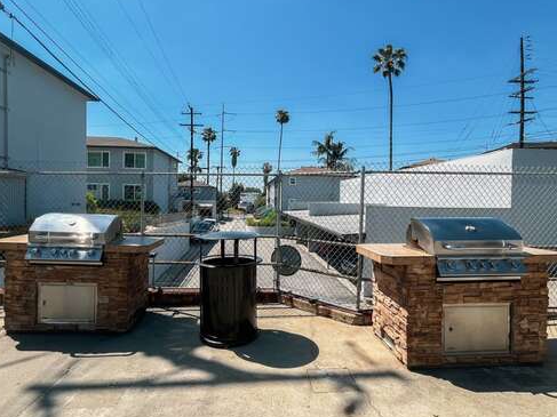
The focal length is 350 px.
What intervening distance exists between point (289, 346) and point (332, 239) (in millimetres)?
9980

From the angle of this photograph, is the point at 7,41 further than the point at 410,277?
Yes

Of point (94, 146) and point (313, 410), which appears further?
point (94, 146)

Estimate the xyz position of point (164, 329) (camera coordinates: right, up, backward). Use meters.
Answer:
(-1.42, -1.50, -4.38)

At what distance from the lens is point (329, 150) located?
56.7 metres

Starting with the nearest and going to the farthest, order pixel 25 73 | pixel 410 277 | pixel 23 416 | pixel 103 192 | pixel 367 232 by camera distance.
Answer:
pixel 23 416 < pixel 410 277 < pixel 367 232 < pixel 25 73 < pixel 103 192

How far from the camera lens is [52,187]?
15772mm

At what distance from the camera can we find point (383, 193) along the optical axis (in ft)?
64.9

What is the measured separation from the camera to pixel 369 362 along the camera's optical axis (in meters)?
3.62

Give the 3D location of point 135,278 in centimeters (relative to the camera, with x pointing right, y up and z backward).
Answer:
(-181, -88, -444)

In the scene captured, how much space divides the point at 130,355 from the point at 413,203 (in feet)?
54.1

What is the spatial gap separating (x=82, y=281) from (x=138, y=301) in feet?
2.56

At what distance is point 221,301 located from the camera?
12.6ft

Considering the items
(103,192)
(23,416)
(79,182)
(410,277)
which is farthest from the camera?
(103,192)

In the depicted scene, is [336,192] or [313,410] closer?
[313,410]

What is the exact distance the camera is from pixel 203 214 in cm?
1188

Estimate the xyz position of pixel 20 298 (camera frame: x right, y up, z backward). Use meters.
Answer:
(-3.02, -1.06, -4.08)

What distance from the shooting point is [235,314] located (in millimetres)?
3875

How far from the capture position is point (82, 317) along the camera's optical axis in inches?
163

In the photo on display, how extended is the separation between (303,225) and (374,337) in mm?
14758

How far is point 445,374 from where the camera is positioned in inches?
135

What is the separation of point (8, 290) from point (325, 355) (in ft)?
12.2

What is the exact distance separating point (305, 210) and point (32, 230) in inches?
790
